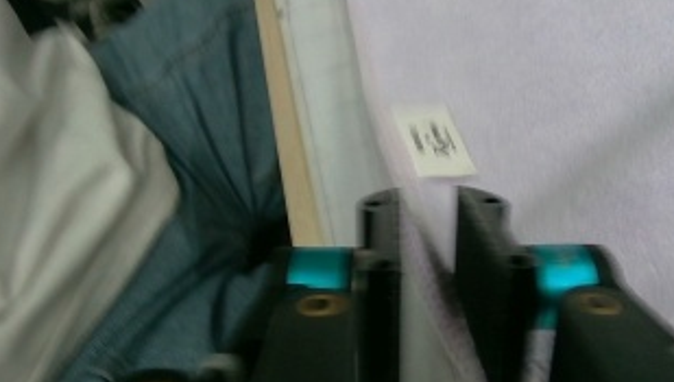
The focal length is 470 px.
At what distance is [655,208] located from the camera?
0.155 metres

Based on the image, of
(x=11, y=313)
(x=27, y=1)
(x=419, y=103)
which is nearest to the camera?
(x=419, y=103)

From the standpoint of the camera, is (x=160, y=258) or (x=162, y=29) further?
(x=162, y=29)

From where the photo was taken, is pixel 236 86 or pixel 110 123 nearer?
pixel 110 123

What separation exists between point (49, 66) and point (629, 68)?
13.01 inches

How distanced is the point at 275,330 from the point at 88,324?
9.38 inches

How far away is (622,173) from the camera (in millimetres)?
163

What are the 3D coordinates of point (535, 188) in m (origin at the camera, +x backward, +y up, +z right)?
(-0.164, 0.001, 0.071)

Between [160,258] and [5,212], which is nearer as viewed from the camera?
[5,212]

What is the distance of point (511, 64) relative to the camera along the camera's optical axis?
0.624 feet

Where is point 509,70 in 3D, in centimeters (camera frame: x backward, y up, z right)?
(-18.9, 4.9, 7.0)

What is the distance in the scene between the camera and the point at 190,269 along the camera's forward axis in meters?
0.293

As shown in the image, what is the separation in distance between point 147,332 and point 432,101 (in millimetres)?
198

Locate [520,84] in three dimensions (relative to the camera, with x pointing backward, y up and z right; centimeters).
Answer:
(-18.6, 4.3, 7.4)

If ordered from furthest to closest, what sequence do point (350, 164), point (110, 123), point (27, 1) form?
point (27, 1) → point (110, 123) → point (350, 164)

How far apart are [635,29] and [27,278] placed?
1.003ft

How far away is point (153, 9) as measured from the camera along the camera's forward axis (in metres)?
0.382

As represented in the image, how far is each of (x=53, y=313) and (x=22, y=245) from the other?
38mm

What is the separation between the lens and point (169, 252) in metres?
0.290

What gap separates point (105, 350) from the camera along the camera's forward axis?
25.7 centimetres

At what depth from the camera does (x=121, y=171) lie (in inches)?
10.88

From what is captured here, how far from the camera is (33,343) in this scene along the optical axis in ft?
0.800

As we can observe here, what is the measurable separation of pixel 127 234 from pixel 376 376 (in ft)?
0.752
